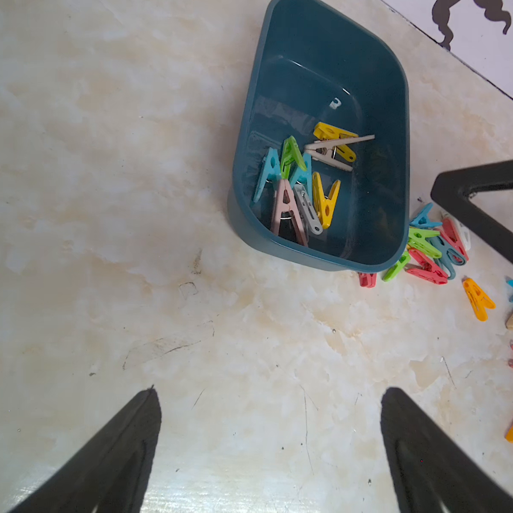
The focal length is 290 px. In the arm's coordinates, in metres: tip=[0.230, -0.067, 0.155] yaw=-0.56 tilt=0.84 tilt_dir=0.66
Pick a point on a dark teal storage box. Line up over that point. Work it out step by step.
Dark teal storage box: at (341, 67)
Where the gripper would land: (197, 373)
Offset right in the picture ≈ 0.137 m
Offset up in the picture ≈ 0.304 m
Picture right, in the arm's axes = (cos(yaw), sin(yaw)) = (cos(-0.56), sin(-0.56)) = (0.847, -0.531)
Picture up, in the arm's axes = (-sin(yaw), cos(yaw)) = (0.531, 0.847)
Move = offset right × picture right + offset up × picture up = 0.137 × (0.847, -0.531) + 0.304 × (0.531, 0.847) = (0.277, 0.185) m
Goal = tip + move = (0.230, -0.067) + (0.277, 0.185) = (0.507, 0.118) m
Length of the move = √(0.277² + 0.185²) = 0.333 m
Already lined up (within 0.02 m)? 0.333 ≥ 0.02, so no
